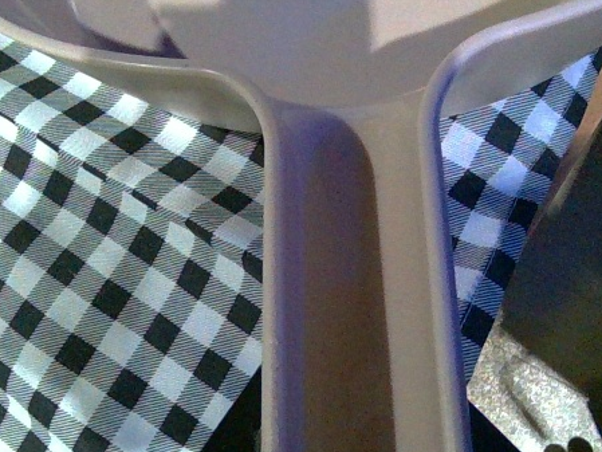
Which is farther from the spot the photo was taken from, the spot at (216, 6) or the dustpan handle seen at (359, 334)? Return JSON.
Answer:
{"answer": "spot at (216, 6)"}
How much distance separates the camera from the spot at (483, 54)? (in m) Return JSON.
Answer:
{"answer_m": 0.086}
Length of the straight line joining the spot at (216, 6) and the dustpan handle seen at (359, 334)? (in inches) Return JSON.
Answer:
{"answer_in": 5.1}
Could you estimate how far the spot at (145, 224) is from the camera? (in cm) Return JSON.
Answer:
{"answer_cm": 17.2}
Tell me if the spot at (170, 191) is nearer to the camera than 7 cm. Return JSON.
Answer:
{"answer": false}
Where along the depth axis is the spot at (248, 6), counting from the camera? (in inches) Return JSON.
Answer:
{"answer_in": 6.9}
